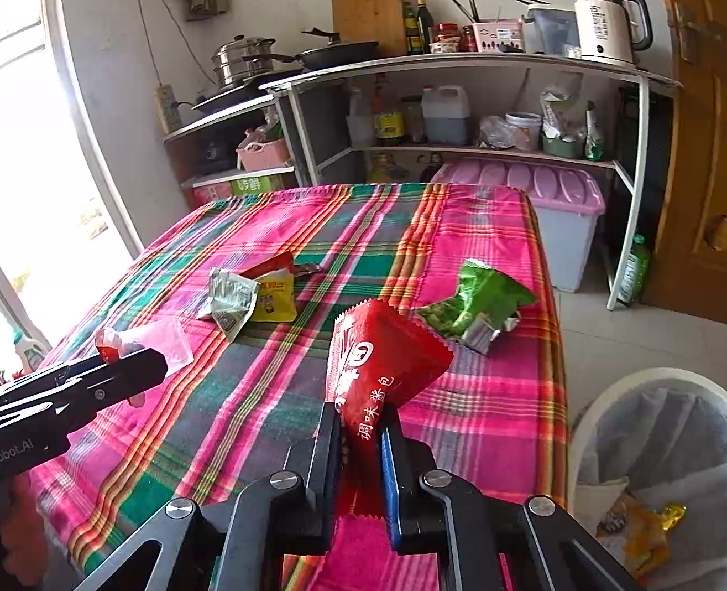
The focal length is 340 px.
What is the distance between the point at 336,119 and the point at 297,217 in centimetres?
91.3

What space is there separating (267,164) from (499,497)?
1.203 m

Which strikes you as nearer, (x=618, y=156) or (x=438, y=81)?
(x=618, y=156)

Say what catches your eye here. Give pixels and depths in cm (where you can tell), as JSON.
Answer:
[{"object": "white bin", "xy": [679, 489]}, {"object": "limp red sauce packet", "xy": [383, 362], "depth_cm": 12.1}]

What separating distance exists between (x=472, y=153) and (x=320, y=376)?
1.172m

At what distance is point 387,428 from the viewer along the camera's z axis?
3.89 inches

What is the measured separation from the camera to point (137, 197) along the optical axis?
1.205m

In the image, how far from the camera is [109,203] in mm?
1143

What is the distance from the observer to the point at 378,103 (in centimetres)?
109.6

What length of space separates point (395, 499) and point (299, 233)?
0.383 metres

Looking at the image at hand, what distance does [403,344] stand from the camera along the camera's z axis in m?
0.130

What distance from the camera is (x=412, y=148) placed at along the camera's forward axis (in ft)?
3.793

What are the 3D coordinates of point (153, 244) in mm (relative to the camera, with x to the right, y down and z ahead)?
(-374, -101, 524)

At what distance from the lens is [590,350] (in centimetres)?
79.2

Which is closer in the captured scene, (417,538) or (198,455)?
(417,538)

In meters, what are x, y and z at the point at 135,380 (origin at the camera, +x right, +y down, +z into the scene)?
(-0.108, 0.037, 0.131)

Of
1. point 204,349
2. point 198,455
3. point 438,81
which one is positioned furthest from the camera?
point 438,81

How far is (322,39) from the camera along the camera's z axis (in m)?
1.140
